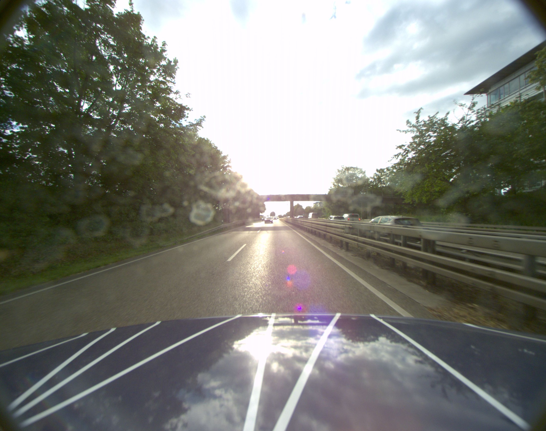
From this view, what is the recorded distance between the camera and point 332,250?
883 cm

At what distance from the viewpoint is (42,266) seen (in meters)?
7.49

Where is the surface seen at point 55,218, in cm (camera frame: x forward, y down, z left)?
(970, 4, 1107)

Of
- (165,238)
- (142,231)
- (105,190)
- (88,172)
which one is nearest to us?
(88,172)

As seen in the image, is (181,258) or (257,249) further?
(257,249)

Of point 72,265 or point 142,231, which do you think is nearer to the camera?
point 72,265

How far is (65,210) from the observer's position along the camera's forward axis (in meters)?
9.89

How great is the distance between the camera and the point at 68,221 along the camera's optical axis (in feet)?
33.1

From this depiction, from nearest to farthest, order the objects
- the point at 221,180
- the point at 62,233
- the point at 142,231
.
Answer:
the point at 62,233
the point at 142,231
the point at 221,180

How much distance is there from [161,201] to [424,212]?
38616 millimetres

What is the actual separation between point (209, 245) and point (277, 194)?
92.7 feet

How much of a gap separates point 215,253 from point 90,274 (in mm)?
4121

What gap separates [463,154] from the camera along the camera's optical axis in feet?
47.5

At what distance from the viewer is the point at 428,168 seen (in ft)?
48.4

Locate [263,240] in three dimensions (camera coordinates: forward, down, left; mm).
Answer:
(12889, 1533, 697)

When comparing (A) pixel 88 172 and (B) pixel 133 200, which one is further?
(B) pixel 133 200

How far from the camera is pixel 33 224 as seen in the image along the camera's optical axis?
8614 millimetres

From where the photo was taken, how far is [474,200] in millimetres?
16915

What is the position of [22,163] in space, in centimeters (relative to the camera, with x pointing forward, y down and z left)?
(851, -239, 1116)

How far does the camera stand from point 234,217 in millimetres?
49472

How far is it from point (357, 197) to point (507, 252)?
38.2 m

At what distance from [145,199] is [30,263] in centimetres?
894

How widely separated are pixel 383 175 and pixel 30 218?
178 ft
